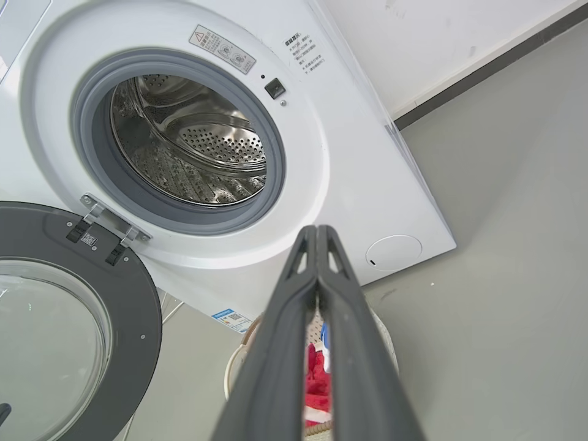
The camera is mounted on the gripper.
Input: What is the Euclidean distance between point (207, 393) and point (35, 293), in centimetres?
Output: 54cm
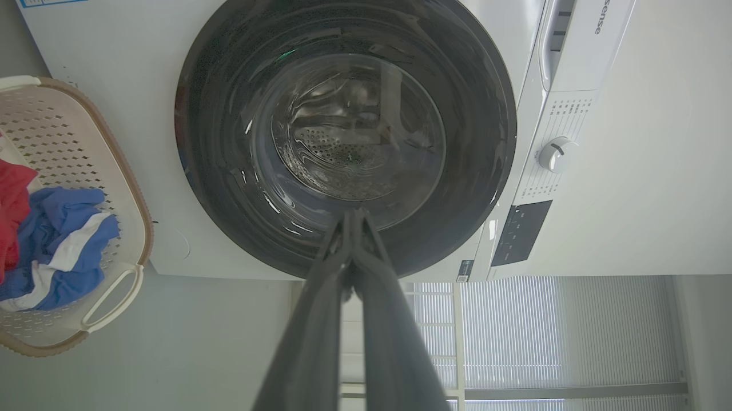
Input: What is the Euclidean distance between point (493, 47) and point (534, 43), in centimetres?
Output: 7cm
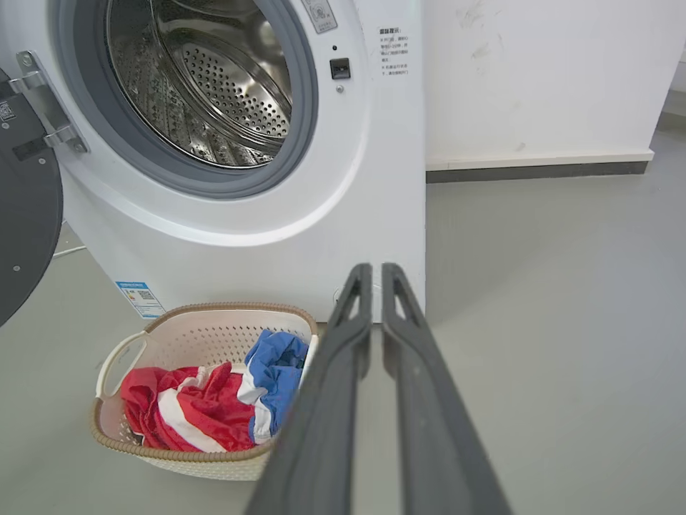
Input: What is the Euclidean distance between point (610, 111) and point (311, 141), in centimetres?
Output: 89cm
